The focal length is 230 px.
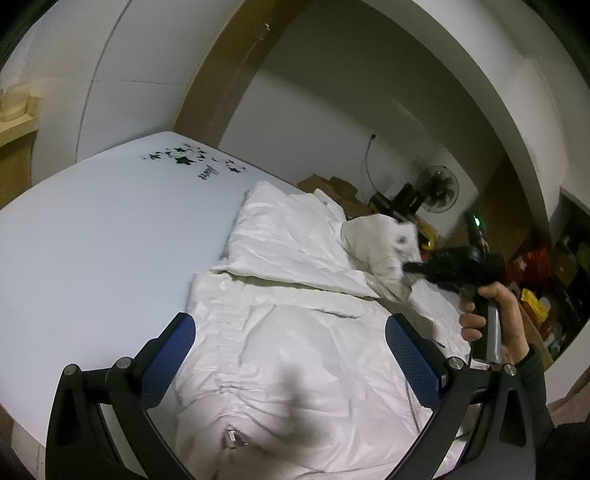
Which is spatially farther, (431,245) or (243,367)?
(431,245)

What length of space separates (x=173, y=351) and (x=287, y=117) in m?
1.868

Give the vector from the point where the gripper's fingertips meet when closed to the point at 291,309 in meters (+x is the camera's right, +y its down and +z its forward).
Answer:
(-0.002, 0.036, 0.115)

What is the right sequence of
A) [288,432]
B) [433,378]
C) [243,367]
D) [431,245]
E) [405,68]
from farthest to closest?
[431,245], [405,68], [243,367], [288,432], [433,378]

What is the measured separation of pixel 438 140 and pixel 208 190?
2145 millimetres

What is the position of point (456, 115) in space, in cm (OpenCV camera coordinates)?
(156.6, -123.7, 146.0)

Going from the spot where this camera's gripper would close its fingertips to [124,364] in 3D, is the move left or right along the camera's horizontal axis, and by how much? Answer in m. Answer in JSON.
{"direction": "left", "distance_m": 0.063}

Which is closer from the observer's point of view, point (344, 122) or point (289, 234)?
point (289, 234)

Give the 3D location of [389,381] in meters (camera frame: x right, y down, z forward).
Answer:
(0.127, 0.179, 0.238)

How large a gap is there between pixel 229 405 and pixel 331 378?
9.9 centimetres

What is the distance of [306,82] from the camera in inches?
56.80

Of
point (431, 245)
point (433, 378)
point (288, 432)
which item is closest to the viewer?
point (433, 378)

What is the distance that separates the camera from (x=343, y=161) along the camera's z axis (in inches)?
71.28

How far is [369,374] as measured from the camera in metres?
0.238

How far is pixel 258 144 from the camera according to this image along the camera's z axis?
68.53 inches

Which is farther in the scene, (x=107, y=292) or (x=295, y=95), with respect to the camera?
(x=295, y=95)

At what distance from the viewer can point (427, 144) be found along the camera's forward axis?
5.485ft

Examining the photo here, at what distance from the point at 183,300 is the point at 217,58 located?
85.6cm

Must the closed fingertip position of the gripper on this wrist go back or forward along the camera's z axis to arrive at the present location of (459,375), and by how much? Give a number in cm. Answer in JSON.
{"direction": "back", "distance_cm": 7.6}

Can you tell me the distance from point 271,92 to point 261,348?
1.847 meters

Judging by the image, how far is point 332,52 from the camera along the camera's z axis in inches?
50.72

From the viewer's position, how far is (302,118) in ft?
5.305

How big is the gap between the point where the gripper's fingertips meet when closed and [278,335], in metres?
0.095

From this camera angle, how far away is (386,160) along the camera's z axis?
1.785 m

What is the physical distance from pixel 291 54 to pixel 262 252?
5.952 feet

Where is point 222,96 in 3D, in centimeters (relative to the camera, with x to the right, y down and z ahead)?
(-38.0, -80.6, 99.4)

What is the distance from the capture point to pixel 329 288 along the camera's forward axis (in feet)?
0.987
